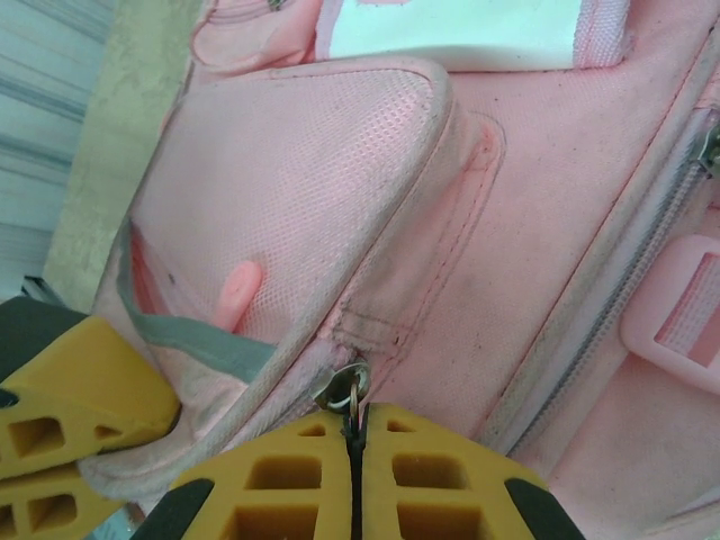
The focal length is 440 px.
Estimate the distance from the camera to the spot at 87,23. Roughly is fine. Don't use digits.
sixty centimetres
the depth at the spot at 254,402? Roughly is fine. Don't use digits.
nine centimetres
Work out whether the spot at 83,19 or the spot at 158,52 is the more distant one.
the spot at 83,19
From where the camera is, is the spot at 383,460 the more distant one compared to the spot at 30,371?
no
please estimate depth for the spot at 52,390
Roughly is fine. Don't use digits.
ten centimetres
